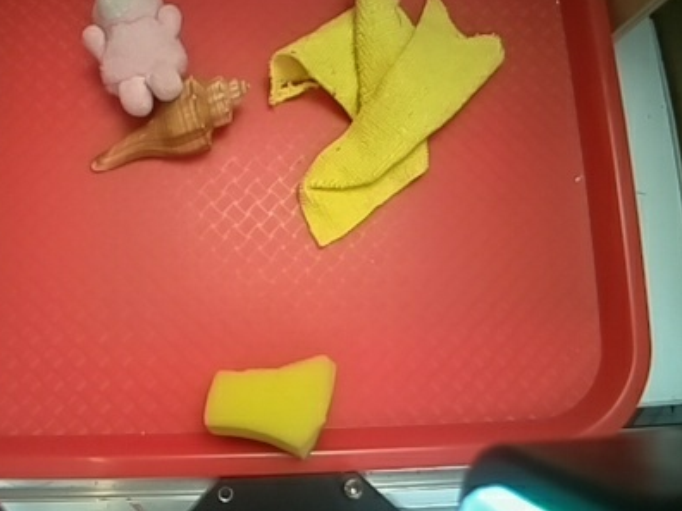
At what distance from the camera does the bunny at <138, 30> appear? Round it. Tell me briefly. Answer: Close to 10 inches.
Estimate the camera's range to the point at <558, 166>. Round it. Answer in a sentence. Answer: The camera is 13 inches from the point at <558, 166>.
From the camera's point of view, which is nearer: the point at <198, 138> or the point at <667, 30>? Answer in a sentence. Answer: I'd say the point at <198, 138>.
